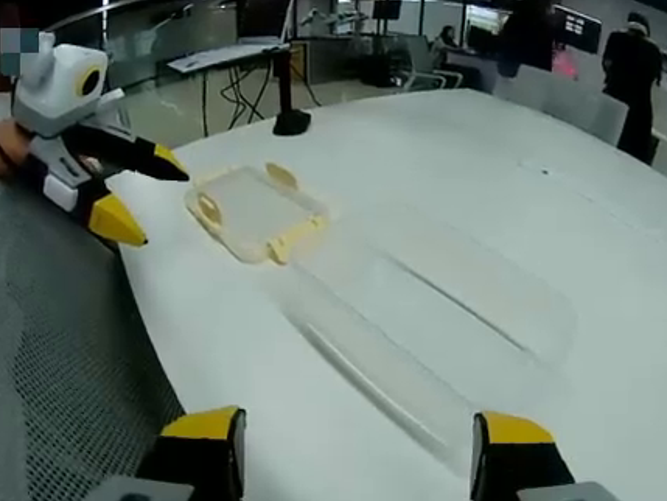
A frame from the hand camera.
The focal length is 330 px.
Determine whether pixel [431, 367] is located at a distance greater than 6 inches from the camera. Yes
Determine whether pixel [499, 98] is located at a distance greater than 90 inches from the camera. No
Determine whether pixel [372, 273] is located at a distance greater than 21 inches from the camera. No
